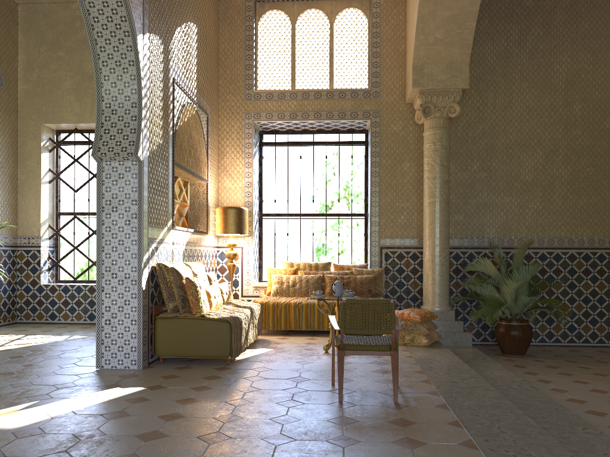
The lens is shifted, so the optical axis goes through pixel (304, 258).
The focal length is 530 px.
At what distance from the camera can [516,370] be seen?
9661 mm

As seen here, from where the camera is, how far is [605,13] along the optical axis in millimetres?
12210

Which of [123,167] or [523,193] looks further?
[523,193]

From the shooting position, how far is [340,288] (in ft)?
30.8

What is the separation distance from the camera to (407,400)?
20.5 feet

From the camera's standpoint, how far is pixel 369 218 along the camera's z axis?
12.7 meters

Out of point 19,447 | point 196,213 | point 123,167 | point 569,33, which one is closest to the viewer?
point 19,447

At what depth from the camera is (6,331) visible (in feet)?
38.5

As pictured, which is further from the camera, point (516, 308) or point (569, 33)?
point (569, 33)

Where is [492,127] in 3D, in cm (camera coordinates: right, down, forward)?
(440, -306, 1238)

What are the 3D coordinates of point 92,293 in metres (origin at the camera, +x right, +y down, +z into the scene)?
(-5.25, 0.87, 13.03)

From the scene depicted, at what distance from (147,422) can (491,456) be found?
3.30m

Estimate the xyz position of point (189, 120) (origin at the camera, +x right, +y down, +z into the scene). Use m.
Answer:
(-2.25, -2.69, 10.30)

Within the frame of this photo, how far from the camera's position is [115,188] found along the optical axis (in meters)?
7.84

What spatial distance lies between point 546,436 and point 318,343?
18.6 ft

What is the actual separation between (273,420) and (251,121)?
29.2 ft

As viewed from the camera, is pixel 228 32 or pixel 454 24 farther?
pixel 228 32

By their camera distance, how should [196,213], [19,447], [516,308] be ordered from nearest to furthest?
[19,447]
[516,308]
[196,213]

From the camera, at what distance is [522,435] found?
16.5ft

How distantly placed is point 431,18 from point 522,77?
3048mm

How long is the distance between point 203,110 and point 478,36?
6.67 meters

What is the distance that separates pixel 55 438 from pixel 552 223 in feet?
36.9

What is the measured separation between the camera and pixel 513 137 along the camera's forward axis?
40.5ft
